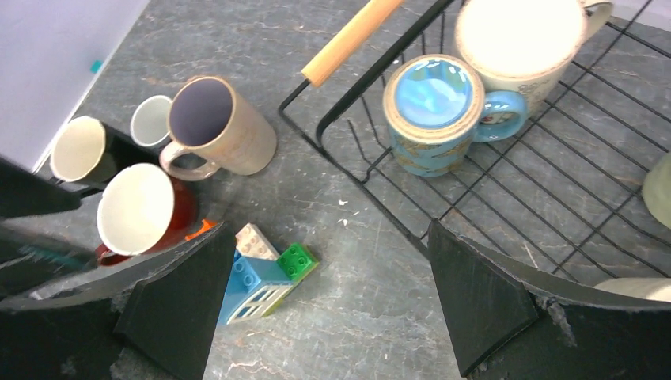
What sign is the red mug at 147,210's horizontal offset from centre if leftward counts as positive, negative or positive? -> Positive.
If you cropped rows off the bottom of the photo one at a time, which of the red mug at 147,210 or the pink-beige mug at 201,110 would disappear first? -> The red mug.
